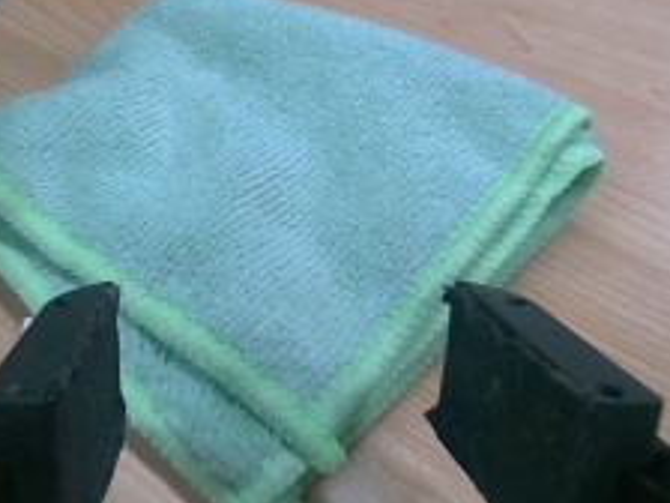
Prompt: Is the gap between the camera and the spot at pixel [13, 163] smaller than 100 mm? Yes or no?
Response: no

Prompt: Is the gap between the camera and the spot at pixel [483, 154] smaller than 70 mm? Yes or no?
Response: no

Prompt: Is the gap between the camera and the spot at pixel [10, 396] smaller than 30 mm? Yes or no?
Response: no

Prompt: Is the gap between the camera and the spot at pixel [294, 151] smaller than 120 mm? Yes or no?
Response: no

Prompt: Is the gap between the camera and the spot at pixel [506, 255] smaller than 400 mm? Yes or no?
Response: yes

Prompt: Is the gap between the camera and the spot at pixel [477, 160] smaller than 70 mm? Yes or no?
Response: no

